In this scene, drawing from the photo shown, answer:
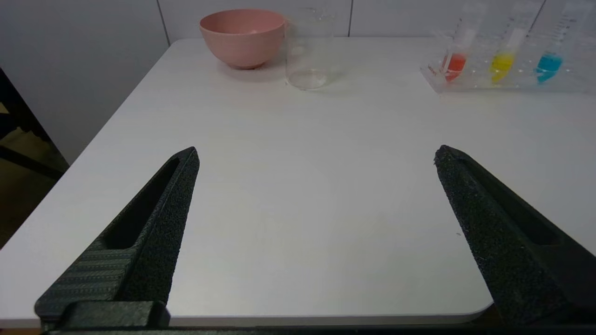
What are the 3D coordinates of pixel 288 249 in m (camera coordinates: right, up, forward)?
(-0.005, -0.075, 0.270)

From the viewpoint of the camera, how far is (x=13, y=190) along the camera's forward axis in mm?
1308

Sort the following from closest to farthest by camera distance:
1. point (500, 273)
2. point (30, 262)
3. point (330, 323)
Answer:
point (500, 273) < point (330, 323) < point (30, 262)

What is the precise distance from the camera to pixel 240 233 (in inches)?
11.12

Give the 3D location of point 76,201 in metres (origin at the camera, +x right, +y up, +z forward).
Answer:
(-0.232, -0.039, 0.316)

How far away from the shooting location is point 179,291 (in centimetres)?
24.3

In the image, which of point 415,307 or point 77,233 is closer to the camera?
point 415,307

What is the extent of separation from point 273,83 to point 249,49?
6.6 centimetres

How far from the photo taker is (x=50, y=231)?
0.946 ft

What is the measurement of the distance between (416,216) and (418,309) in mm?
93

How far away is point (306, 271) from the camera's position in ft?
0.832

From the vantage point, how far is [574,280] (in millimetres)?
64

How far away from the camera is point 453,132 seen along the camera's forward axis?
0.394m

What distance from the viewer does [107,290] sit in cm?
6.3

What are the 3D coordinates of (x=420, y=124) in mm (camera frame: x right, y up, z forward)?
(171, 55, 406)

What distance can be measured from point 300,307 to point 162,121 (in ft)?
1.043

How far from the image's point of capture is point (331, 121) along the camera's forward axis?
415mm

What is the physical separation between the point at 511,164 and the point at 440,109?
124 mm

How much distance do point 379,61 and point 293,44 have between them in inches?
7.08

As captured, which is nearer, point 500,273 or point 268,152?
point 500,273

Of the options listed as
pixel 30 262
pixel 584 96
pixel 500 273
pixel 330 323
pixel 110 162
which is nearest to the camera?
pixel 500 273

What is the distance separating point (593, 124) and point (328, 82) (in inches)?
14.55

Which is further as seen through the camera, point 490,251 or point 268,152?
point 268,152
